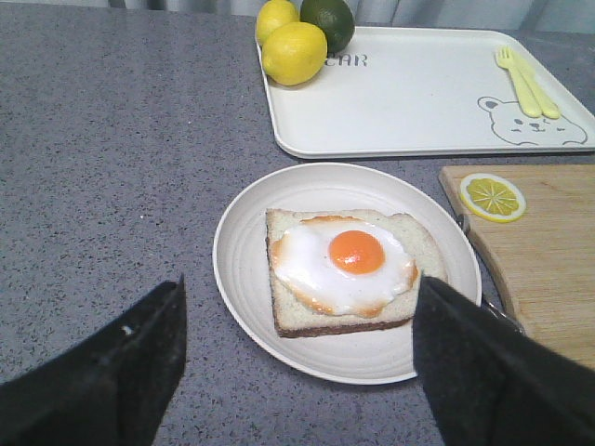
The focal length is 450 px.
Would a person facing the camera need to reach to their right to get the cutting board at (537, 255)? no
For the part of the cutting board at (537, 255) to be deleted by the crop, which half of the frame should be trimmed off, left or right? right
